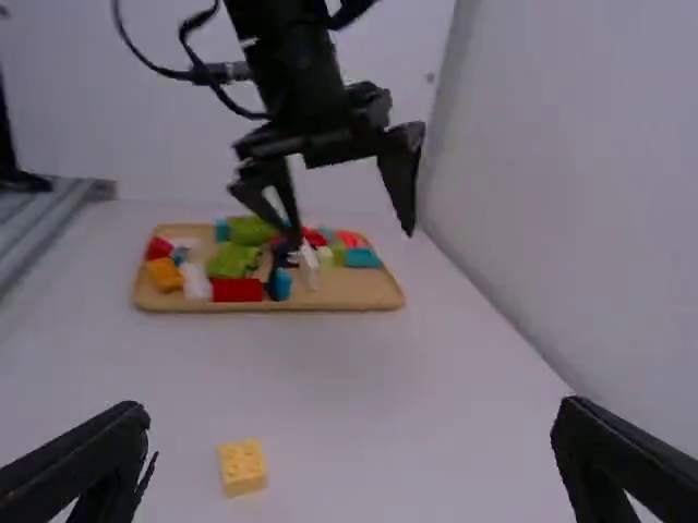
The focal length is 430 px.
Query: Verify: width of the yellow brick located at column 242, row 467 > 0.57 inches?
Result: Yes.
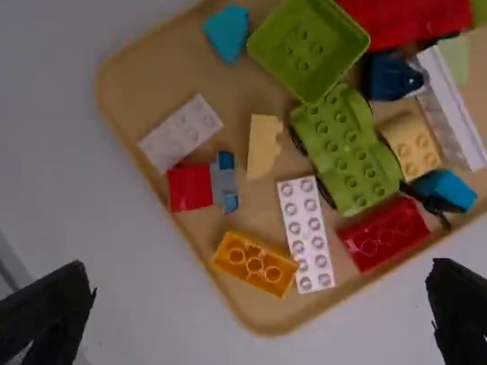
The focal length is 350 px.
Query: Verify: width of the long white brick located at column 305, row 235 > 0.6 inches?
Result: Yes.
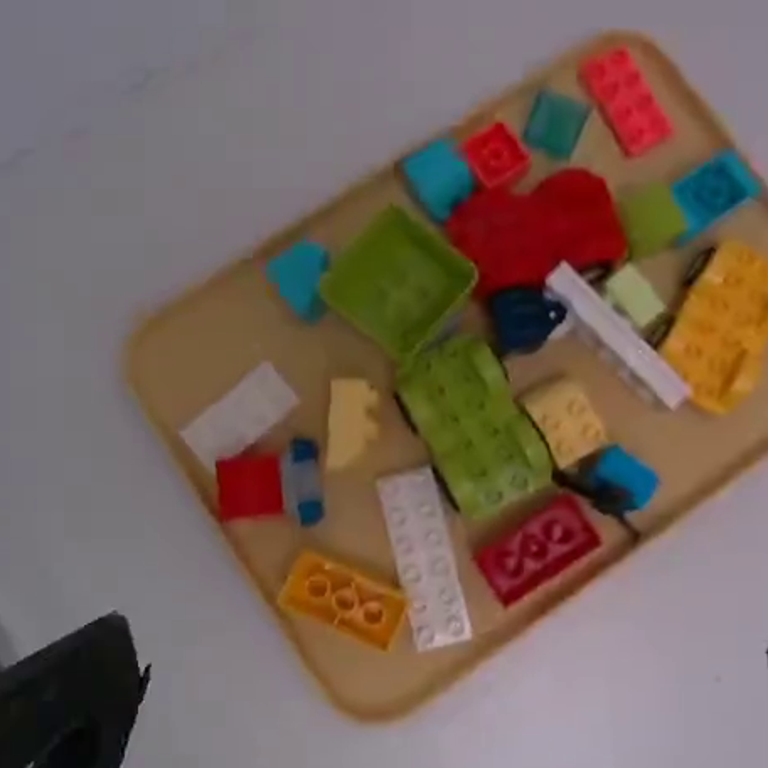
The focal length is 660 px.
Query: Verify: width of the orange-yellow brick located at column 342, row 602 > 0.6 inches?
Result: Yes.
